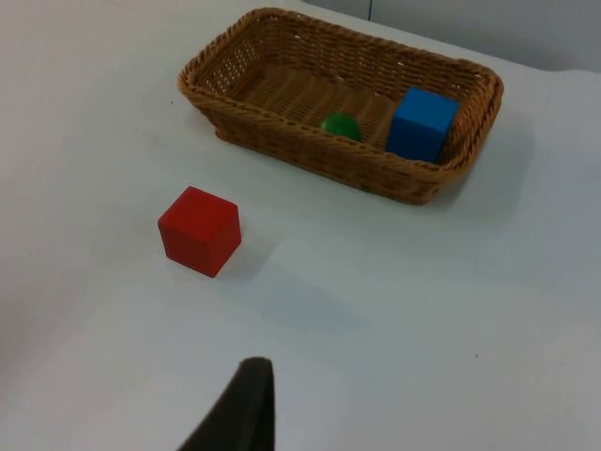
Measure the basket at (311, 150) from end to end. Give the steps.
Real span: about 29.6 cm
Opposite edges: (195, 57), (482, 146)
Apparent span = sqrt((482 - 195)^2 + (146 - 57)^2) = 300 px
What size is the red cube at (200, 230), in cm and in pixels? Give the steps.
Real span: about 7.1 cm
Opposite edges: (163, 213), (237, 247)
Apparent span = sqrt((237 - 163)^2 + (247 - 213)^2) = 81 px
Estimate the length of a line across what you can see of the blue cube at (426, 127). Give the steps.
Real span: about 5.1 cm
Opposite edges: (394, 115), (447, 135)
Apparent span = sqrt((447 - 394)^2 + (135 - 115)^2) = 57 px
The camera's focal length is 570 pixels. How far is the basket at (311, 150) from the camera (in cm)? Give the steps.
Distance from the camera = focal length * real span / apparent span = 570 * 29.6 / 300 = 56.2 cm
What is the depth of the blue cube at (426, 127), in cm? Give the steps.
Distance from the camera = focal length * real span / apparent span = 570 * 5.1 / 57 = 51.0 cm
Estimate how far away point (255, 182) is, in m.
0.56
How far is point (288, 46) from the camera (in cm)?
65.9
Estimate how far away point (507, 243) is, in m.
0.51
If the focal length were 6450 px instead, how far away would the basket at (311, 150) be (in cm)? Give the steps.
Distance from the camera = focal length * real span / apparent span = 6450 * 29.6 / 300 = 636.4 cm
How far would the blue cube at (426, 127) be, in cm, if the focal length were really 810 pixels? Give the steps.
Distance from the camera = focal length * real span / apparent span = 810 * 5.1 / 57 = 72.5 cm
